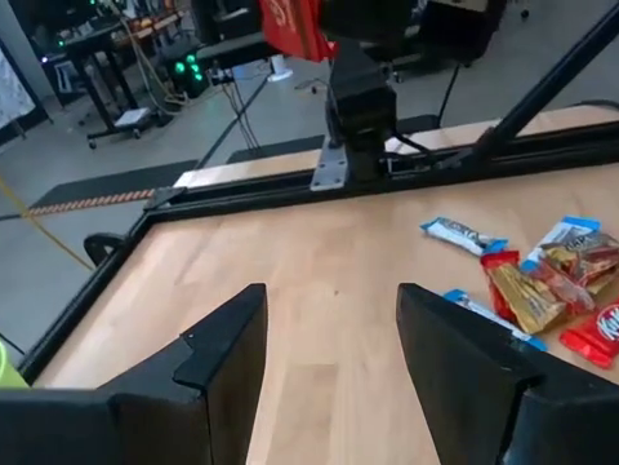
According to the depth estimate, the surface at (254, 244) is 0.57m from the camera.
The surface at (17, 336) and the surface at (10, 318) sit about 0.21m from each other.
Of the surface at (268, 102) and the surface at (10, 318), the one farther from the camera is the surface at (268, 102).
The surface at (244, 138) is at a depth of 3.51m.
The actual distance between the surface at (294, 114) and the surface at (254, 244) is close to 3.24m.
